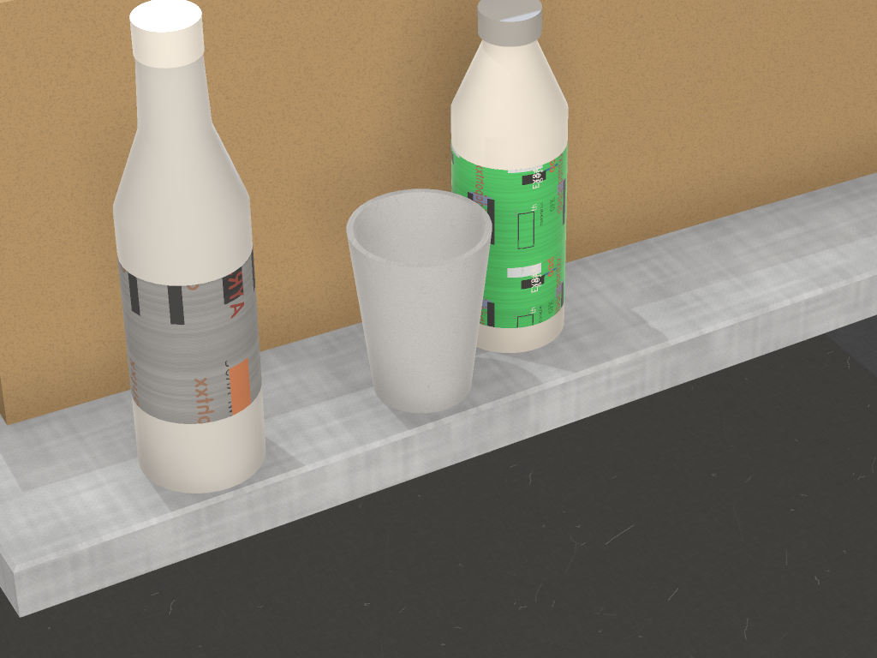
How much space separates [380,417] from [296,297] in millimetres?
81

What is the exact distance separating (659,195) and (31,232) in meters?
0.34

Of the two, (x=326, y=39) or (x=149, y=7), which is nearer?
(x=149, y=7)

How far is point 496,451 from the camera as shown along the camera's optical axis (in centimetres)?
247.5

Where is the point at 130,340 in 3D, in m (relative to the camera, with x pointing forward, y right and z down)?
(1.130, -0.138, 0.005)

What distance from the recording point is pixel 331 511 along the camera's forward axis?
2.40m

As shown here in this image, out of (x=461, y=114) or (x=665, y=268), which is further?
(x=665, y=268)

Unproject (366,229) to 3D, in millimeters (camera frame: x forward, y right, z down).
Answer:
(1196, -34, -47)

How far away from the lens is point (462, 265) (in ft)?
3.79

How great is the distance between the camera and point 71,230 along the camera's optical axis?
1165mm

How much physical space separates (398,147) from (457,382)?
119mm

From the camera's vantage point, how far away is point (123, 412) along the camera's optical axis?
1.21 meters

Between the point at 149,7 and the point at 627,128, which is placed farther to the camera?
the point at 627,128

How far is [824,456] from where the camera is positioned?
8.078 feet

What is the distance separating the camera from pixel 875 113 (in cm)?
136.1

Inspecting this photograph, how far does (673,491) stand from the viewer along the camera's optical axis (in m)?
2.42

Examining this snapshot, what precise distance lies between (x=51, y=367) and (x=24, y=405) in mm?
23
